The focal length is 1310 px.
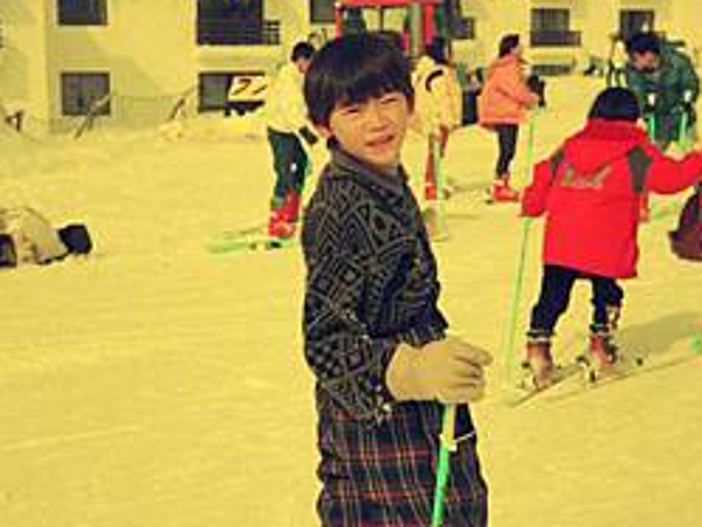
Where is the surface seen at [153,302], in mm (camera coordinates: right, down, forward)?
(-1616, 324, 10629)

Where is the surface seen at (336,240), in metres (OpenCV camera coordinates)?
(-0.03, -0.05, 2.96)

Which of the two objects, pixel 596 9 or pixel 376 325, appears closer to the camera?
pixel 376 325

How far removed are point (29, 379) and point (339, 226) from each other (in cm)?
566

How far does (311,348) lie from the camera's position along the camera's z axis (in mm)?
2992

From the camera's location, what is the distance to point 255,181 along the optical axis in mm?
18111

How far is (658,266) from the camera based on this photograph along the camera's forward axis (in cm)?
1095

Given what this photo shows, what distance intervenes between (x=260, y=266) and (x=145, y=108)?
1100 inches

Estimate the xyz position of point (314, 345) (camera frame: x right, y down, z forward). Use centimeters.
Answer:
(-8, 19, 298)

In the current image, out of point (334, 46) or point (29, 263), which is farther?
point (29, 263)

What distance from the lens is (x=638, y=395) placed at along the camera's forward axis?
7255 millimetres

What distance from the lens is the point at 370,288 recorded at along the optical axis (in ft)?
9.78

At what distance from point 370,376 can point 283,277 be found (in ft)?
28.4

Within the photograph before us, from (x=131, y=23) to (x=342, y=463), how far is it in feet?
121

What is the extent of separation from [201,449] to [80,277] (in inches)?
228

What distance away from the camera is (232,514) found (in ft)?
18.5

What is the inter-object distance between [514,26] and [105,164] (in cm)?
3631

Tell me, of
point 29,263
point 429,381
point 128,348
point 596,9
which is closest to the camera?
point 429,381

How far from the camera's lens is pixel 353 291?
2.95 m

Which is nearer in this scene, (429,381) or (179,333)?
(429,381)

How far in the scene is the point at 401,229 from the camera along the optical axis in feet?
9.87

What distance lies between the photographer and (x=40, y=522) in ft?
18.4

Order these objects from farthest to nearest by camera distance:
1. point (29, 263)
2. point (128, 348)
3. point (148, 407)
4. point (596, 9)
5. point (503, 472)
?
point (596, 9) > point (29, 263) > point (128, 348) > point (148, 407) > point (503, 472)
